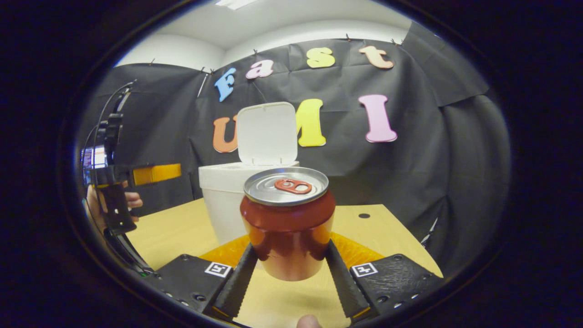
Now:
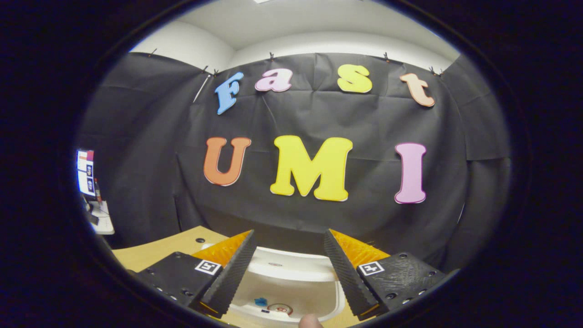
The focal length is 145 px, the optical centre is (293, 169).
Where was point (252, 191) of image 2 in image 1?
hidden
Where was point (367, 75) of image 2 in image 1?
[330, 53]
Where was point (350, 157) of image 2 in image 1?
[322, 111]
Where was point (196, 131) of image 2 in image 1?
[204, 118]
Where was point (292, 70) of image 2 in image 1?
[273, 60]
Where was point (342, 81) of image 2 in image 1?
[311, 61]
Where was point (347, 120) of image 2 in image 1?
[318, 87]
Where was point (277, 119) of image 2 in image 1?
[265, 96]
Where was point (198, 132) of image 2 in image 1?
[206, 118]
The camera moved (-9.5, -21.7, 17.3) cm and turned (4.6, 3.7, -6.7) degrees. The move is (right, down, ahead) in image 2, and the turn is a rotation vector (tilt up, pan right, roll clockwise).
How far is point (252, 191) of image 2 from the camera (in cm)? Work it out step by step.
In image 1: hidden, so can't triangulate
Depth ≈ 68.1 cm
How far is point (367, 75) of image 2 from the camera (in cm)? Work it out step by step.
In image 1: (330, 53)
Lens distortion: too large to triangulate
Depth ≈ 56.7 cm
